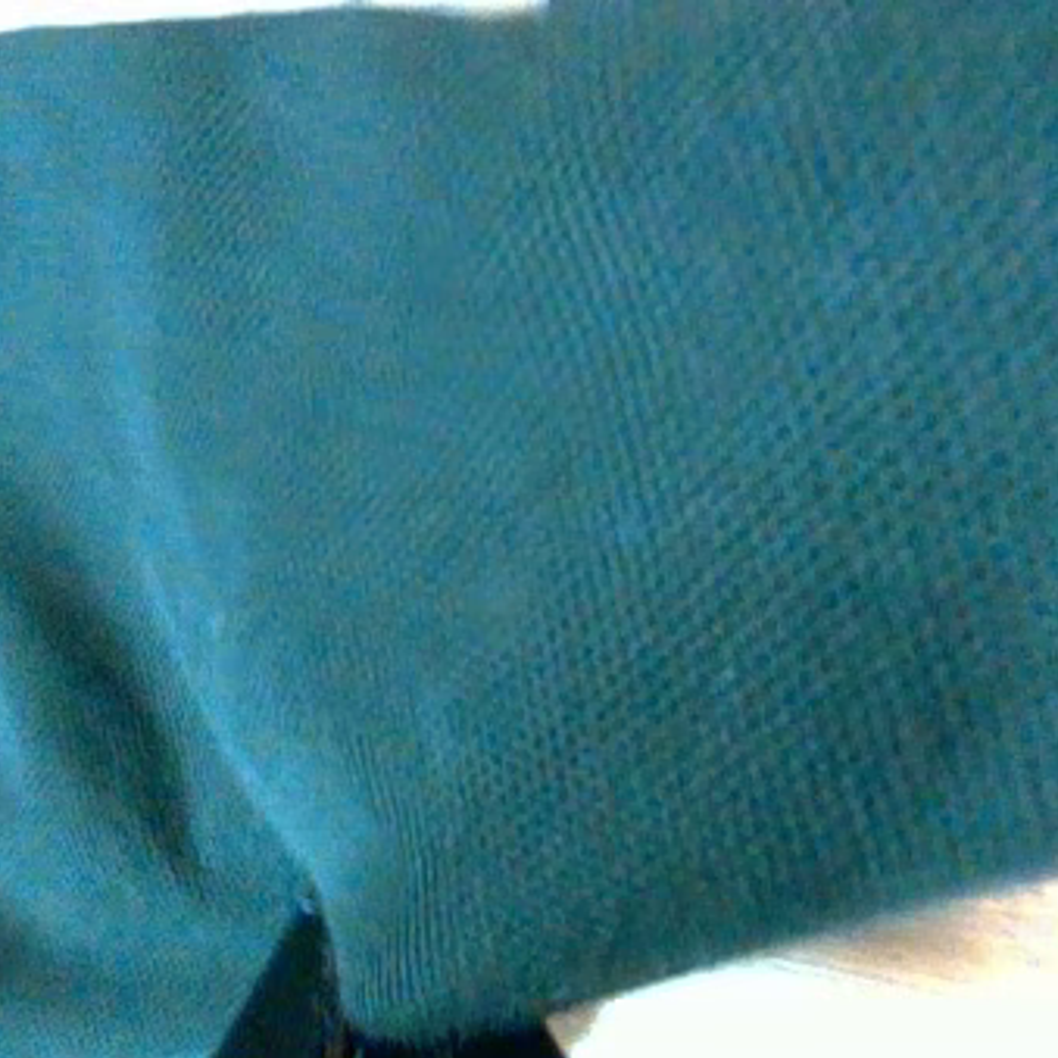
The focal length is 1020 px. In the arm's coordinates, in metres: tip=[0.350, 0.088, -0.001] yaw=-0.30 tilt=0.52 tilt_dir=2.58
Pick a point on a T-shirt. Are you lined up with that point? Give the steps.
T-shirt: pixel (335, 529)
Going straight down, the gripper lands at: (455, 871)
Gap right in the image ≈ -0.014 m
Gap up in the image ≈ 0.034 m
Image right, in the arm's axes = (cos(yaw), sin(yaw)) = (cos(-0.30), sin(-0.30)) = (0.955, -0.296)
Image up, in the arm's axes = (-sin(yaw), cos(yaw)) = (0.296, 0.955)
Move = gap right × image right + gap up × image up = -0.014 × (0.955, -0.296) + 0.034 × (0.296, 0.955) = (-0.003, 0.037) m
Target = tip + move = (0.350, 0.088) + (-0.003, 0.037) = (0.347, 0.125) m
Distance to move = √((-0.003)² + 0.037²) = 0.037 m
Lined up (within 0.02 m)? 0.037 ≥ 0.02, so no
